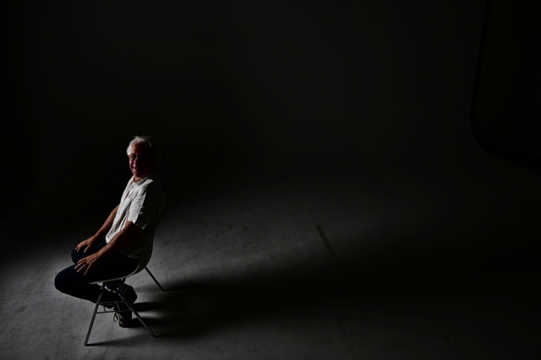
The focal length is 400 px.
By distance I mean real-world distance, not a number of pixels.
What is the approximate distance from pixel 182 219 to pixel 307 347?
2.07 m

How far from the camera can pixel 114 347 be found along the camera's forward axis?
2582 mm

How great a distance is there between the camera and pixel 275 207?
431cm

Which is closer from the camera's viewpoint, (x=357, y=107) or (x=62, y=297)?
(x=62, y=297)

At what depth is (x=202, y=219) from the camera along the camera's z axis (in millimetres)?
4098

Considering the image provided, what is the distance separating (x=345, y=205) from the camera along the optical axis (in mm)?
4301

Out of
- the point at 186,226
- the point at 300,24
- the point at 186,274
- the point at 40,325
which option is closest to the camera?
the point at 40,325

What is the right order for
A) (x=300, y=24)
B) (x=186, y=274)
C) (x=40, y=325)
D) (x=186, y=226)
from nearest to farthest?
(x=40, y=325), (x=186, y=274), (x=186, y=226), (x=300, y=24)

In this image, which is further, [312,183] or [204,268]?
[312,183]

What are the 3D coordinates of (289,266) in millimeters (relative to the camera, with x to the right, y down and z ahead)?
(160, 728, 3336)

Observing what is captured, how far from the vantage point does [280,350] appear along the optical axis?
2.50 meters

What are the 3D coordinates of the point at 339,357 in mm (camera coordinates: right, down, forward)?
(425, 1095, 2438)

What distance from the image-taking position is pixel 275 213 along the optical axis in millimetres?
4188

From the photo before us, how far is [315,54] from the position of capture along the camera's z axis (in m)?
4.89

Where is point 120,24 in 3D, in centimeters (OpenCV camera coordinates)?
(-167, -173, 441)

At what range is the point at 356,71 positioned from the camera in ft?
16.5

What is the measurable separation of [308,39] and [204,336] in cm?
363

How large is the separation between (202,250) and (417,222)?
2.11 m

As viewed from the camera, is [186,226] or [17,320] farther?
[186,226]

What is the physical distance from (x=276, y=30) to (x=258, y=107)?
0.94m

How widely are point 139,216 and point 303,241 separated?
173cm

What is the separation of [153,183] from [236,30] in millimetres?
2835

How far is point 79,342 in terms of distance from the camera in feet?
8.62
